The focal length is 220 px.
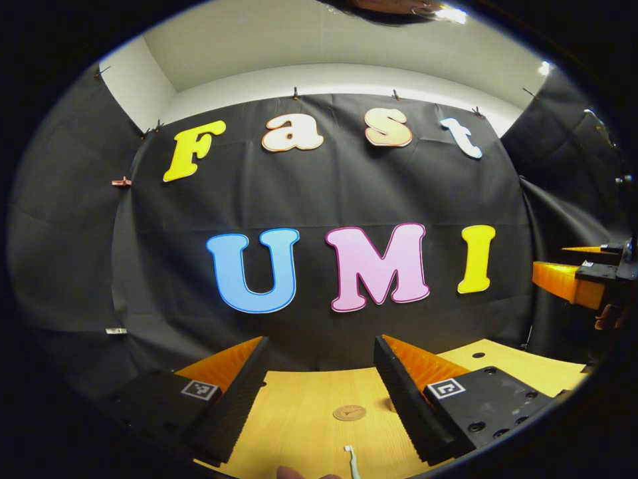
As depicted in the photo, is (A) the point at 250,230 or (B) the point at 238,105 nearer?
(A) the point at 250,230

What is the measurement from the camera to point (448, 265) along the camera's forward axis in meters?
0.695

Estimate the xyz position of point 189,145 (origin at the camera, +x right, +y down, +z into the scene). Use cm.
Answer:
(-58.3, -48.6, 74.3)

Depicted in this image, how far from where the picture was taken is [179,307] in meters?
0.640

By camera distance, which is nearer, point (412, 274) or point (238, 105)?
point (412, 274)

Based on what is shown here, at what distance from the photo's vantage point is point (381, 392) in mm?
512

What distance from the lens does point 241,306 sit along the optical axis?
66.1 centimetres

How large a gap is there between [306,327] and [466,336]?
71.2 cm

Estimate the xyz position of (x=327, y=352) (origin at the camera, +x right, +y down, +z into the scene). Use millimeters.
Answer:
(33, 478, 694)

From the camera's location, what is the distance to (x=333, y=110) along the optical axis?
769mm

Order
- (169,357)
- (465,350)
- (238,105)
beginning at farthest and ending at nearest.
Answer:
(238,105) → (465,350) → (169,357)

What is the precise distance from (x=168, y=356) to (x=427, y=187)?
4.152 feet

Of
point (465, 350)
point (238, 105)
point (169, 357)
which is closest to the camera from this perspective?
point (169, 357)

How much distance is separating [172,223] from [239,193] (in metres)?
0.305

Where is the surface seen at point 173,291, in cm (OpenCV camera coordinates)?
(-55.2, 22.0, 64.5)

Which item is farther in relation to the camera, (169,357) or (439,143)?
(439,143)

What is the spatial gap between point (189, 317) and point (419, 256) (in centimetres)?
88.9

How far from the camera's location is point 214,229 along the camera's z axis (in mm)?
678

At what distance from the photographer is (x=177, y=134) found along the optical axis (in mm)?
767

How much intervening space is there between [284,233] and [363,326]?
46.2 cm

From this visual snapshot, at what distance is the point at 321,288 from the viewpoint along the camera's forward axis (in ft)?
2.240

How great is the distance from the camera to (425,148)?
721mm

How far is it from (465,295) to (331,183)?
2.391 feet
